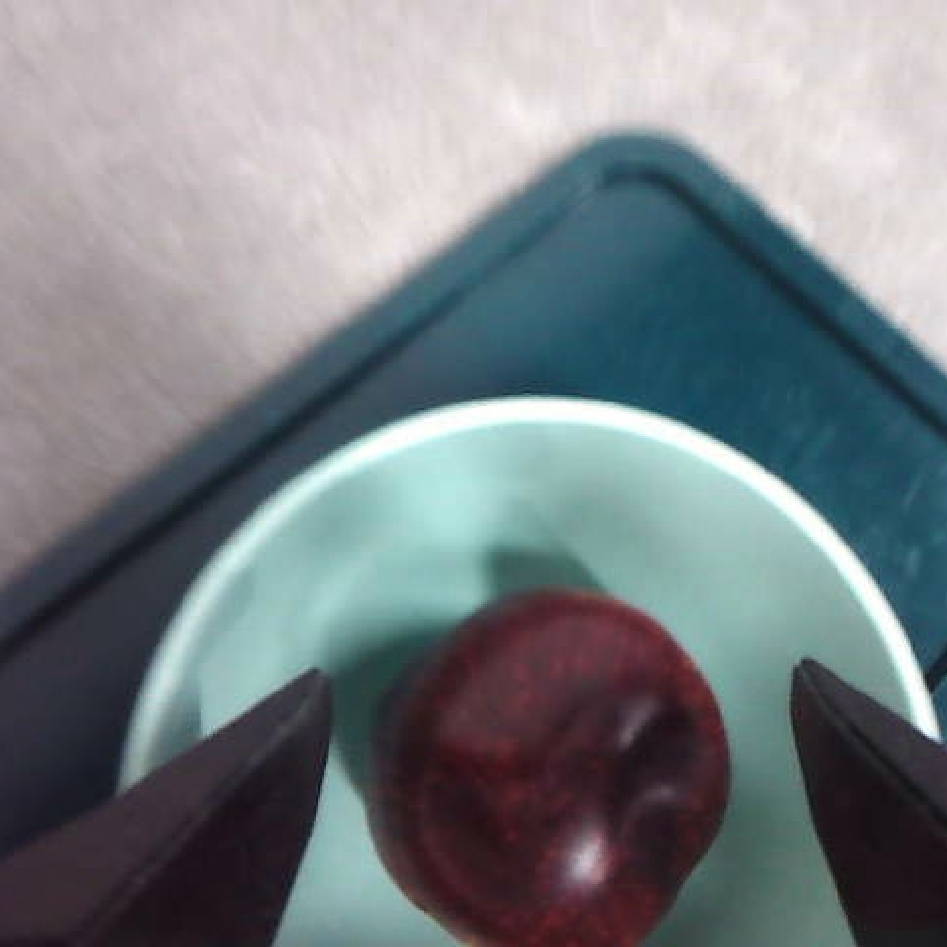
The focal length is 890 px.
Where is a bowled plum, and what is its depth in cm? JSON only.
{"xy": [551, 766], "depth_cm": 13.4}
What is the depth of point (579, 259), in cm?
22.8
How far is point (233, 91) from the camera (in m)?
0.233
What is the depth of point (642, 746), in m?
0.138
